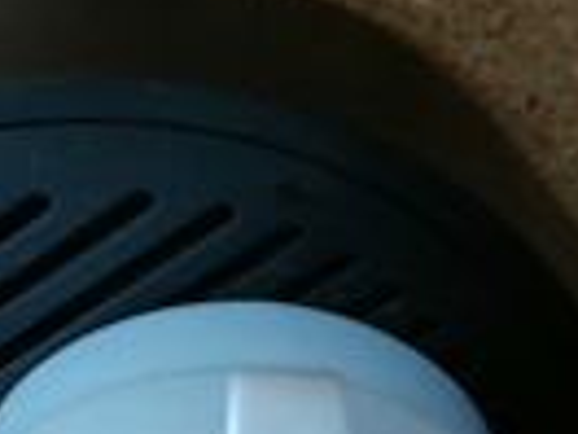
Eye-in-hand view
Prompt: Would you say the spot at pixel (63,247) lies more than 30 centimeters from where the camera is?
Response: no

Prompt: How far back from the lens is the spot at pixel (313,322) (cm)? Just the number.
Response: 14.5

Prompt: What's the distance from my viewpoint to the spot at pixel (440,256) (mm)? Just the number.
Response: 143

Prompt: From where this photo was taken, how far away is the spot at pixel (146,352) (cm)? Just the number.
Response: 14.2

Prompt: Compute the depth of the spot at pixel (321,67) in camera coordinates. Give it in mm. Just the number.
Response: 141

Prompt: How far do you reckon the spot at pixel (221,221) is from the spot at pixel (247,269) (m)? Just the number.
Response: 0.007

